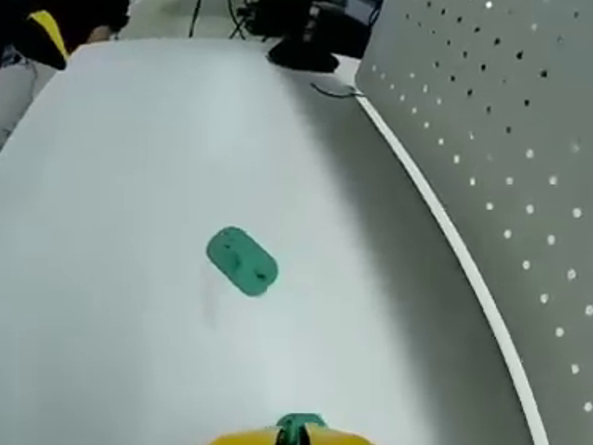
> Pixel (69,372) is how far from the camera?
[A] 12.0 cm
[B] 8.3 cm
A
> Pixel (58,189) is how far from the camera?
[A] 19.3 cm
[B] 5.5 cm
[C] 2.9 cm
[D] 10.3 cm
A
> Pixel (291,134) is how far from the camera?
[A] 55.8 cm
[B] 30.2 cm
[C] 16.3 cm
B
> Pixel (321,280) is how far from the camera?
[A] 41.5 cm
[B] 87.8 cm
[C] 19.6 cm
C
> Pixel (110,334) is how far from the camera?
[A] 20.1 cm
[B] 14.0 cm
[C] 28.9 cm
B
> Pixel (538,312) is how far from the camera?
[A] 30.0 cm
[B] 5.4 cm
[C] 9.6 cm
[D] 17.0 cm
D
